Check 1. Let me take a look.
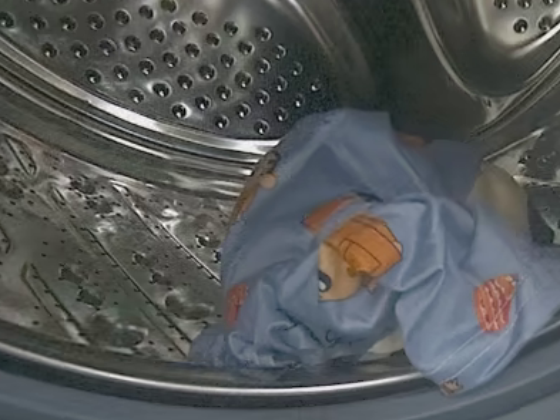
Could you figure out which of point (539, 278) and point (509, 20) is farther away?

point (509, 20)

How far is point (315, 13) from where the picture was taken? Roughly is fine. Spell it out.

four hundred eighty-six millimetres

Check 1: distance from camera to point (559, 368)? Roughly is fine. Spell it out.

two hundred twenty millimetres

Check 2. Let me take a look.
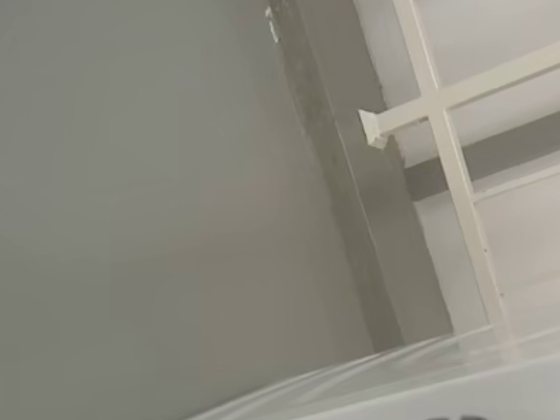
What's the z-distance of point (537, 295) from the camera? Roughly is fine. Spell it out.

one thousand four hundred six millimetres

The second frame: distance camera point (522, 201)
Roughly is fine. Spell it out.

one thousand four hundred thirty-one millimetres

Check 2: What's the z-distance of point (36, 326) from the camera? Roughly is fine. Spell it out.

eight hundred twenty-two millimetres

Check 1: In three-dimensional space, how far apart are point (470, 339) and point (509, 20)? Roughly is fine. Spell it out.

three hundred fourteen millimetres

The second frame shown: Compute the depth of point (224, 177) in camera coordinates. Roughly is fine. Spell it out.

one thousand two hundred eleven millimetres

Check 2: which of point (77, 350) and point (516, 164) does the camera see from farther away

point (516, 164)

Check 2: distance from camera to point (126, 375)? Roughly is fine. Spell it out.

eight hundred eighty-two millimetres

